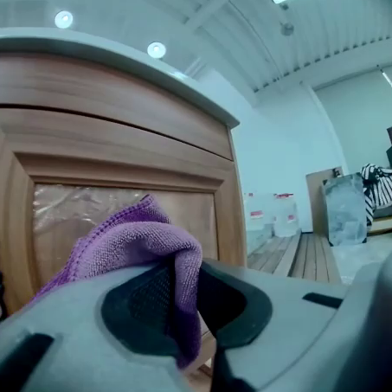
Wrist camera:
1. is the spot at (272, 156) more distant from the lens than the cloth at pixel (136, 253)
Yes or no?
yes
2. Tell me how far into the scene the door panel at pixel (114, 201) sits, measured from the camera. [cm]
roughly 8.3 centimetres
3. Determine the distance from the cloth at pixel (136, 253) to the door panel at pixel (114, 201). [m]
roughly 0.040 metres
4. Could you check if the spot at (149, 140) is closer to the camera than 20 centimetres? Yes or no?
yes
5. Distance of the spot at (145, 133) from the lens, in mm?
roughly 101 millimetres
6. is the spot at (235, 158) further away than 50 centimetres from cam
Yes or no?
no
